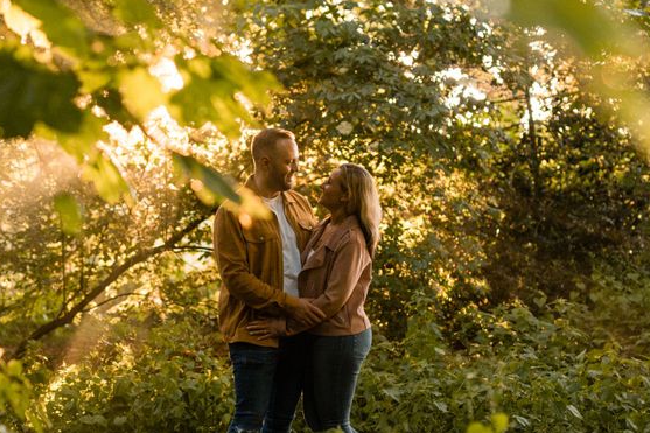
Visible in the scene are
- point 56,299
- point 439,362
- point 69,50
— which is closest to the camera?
point 69,50

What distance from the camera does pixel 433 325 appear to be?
7.09m

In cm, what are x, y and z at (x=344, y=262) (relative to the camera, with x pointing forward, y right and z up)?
(403, 7, -17)

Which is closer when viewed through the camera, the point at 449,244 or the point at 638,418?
the point at 638,418

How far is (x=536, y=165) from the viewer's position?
423 inches

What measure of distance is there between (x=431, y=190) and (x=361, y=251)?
5.25 m

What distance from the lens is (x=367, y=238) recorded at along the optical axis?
4.18 m

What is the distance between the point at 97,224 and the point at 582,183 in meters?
4.97

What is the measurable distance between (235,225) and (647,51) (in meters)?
2.81

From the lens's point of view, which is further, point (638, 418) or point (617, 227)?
point (617, 227)

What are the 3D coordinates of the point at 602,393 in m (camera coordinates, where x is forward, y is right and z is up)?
(5.82, 1.49, -0.96)

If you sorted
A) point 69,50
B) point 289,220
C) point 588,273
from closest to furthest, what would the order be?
1. point 69,50
2. point 289,220
3. point 588,273

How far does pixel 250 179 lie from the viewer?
168 inches

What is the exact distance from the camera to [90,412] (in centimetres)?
638

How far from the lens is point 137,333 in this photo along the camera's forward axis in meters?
8.60

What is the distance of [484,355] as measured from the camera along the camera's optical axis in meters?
7.66

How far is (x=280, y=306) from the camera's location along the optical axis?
3960mm

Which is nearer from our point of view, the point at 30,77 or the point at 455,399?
the point at 30,77

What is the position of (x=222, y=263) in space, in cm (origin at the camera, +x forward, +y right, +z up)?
(397, -38, -17)

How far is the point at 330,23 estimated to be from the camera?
8.28 metres

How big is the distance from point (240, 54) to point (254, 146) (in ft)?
16.4

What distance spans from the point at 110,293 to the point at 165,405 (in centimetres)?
301

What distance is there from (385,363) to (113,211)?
258 cm
